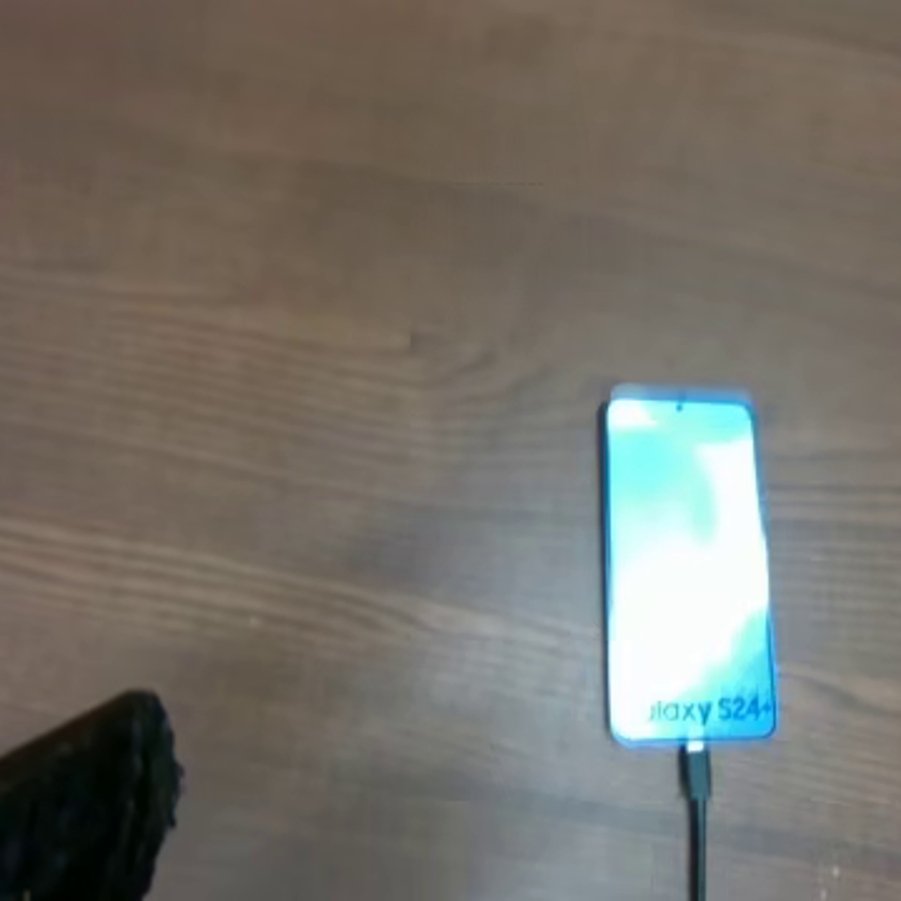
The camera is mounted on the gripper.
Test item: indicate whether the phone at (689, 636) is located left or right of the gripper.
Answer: Right.
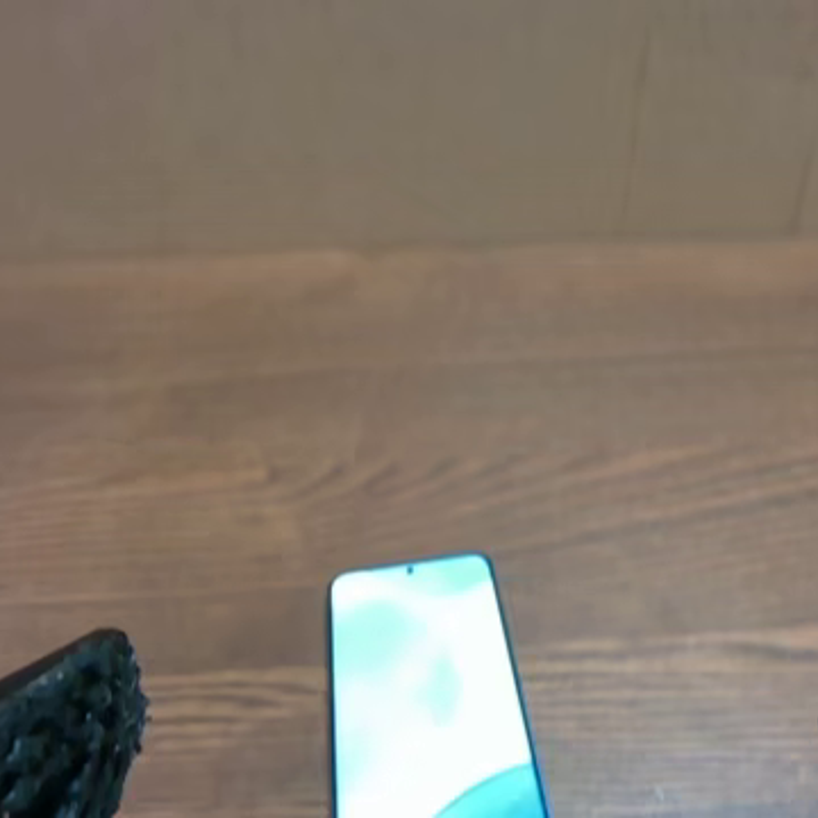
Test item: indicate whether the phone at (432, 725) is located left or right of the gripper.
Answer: Left.
